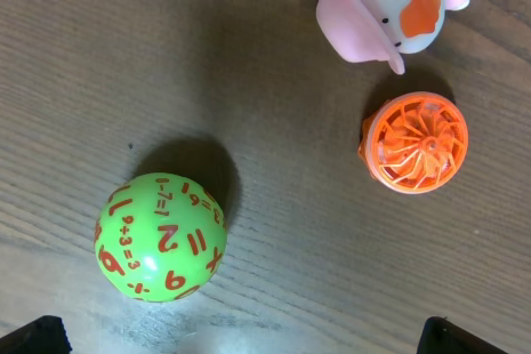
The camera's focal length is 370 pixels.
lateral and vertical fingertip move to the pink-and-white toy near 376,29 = 6.2 cm right; 7.1 cm up
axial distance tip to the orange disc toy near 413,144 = 11.1 cm
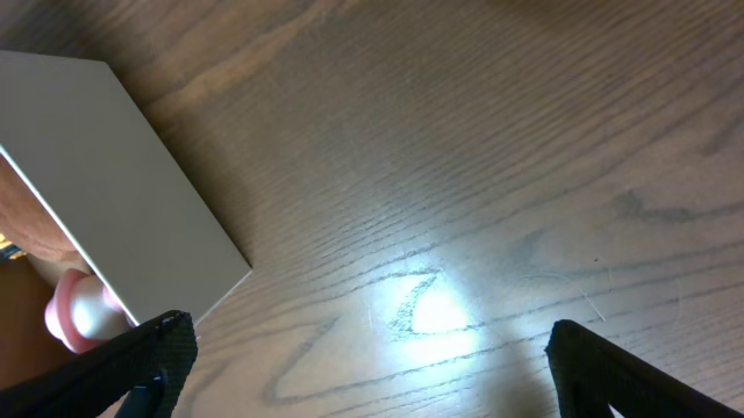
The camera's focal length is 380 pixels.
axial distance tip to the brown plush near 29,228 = 12.4 cm
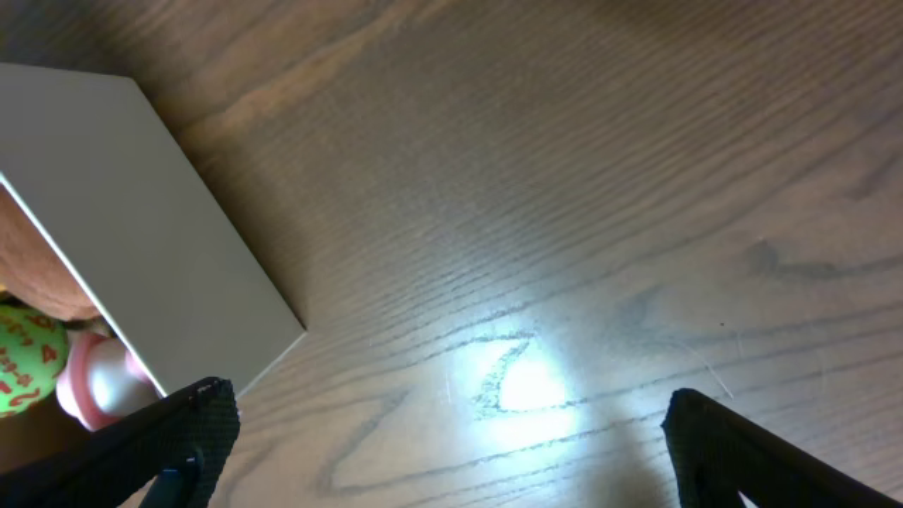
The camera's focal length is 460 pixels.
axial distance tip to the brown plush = 11.9 cm
